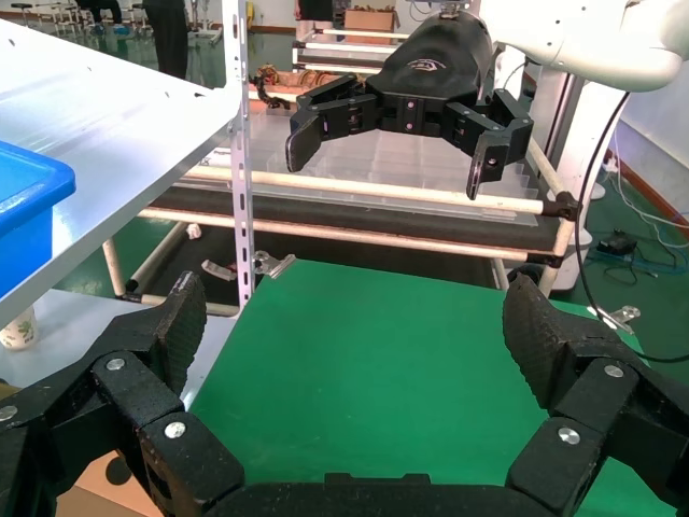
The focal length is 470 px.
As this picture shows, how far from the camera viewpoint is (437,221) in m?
1.108

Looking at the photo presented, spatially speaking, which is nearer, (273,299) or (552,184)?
(273,299)

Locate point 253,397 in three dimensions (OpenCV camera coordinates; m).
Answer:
(-0.118, 0.180, 0.599)

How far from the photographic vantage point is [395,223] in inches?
43.75

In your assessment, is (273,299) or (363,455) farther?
(273,299)

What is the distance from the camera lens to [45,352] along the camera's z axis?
31.85 inches

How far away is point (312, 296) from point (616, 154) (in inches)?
165.06

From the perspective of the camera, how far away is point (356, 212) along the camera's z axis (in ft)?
3.680

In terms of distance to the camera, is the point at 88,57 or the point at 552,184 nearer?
the point at 88,57

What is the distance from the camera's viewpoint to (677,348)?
225.0 cm

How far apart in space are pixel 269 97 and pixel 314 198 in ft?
2.481

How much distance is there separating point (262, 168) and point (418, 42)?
977mm

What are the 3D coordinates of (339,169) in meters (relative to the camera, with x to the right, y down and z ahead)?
(-0.014, -0.236, 1.251)

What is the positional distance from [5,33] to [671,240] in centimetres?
361.9

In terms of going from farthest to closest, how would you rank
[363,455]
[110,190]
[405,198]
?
[405,198] > [363,455] > [110,190]

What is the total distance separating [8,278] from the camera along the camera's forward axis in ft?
0.906

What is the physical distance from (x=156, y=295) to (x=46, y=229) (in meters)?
1.219

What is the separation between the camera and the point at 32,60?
0.634m

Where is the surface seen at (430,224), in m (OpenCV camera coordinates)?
(0.199, -0.079, 1.104)

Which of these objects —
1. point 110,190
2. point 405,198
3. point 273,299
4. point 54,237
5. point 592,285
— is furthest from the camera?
point 592,285

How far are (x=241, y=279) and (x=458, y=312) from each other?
1.235 ft

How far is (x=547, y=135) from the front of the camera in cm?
202.7

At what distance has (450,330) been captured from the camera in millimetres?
740
